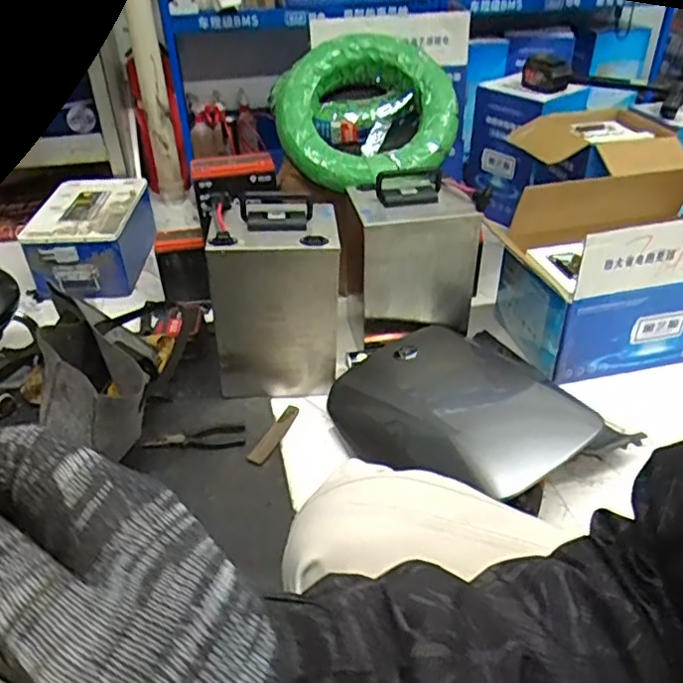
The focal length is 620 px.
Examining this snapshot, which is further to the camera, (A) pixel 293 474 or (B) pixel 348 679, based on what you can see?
(A) pixel 293 474

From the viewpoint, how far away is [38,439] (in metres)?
0.210

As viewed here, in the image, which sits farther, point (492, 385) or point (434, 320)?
point (434, 320)

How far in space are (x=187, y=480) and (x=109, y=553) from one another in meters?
0.854

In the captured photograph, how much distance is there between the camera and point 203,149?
1.851 meters

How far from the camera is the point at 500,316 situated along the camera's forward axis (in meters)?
1.313

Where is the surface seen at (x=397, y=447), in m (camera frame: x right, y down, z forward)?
(0.103, 0.195, 1.144)

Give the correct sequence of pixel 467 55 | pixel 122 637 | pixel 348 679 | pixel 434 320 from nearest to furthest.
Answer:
1. pixel 122 637
2. pixel 348 679
3. pixel 434 320
4. pixel 467 55

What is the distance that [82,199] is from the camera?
1.512m

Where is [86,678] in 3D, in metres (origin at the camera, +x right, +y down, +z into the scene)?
(-0.072, 0.095, 0.175)

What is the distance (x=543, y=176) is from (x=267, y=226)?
24.59 inches

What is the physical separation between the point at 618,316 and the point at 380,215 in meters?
0.480

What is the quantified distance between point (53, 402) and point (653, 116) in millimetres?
1374

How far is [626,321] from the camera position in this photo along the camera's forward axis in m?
1.159

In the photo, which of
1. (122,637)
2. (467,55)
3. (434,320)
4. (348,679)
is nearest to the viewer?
(122,637)

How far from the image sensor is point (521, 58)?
1.561 metres

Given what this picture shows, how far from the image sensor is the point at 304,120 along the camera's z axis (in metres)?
1.202

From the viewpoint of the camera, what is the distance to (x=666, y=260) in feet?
3.638

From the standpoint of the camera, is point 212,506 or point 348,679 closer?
point 348,679

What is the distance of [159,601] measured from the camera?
0.187 m

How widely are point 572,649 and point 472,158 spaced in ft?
4.964

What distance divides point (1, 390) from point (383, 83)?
948 mm

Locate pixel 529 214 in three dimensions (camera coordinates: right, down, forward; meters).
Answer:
(0.384, -0.258, 1.269)
